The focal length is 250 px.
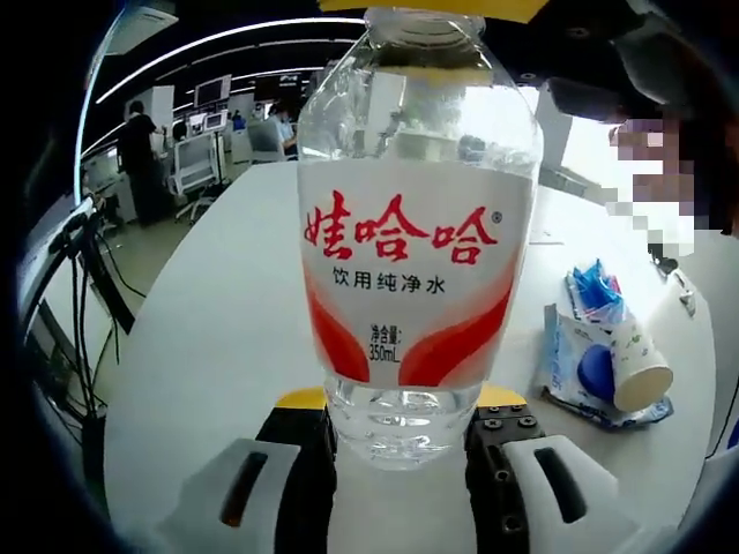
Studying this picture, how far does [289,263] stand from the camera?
269 mm

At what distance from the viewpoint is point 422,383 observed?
6.3 cm

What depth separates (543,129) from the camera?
2.174m

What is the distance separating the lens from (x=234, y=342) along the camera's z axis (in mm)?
175

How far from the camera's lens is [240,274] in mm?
244

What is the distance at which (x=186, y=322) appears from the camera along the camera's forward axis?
17.7 centimetres

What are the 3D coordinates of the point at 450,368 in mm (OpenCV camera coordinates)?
(15, 23, 61)

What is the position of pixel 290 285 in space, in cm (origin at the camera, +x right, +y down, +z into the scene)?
(-10.8, 0.3, 24.0)

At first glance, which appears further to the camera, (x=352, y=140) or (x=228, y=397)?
(x=228, y=397)

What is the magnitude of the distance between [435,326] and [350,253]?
0.025 metres

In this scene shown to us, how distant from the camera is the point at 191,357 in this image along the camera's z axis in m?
0.151

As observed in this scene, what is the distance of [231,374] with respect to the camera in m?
0.152

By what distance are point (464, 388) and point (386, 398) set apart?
0.024 m

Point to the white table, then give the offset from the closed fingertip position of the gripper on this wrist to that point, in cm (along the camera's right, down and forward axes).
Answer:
(208, 335), offset (-16.7, -0.3, 4.9)

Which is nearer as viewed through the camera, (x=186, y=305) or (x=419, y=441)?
(x=419, y=441)

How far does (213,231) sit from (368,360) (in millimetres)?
395

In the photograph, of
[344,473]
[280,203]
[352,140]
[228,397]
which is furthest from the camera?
[280,203]

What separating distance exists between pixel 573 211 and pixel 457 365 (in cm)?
101.4
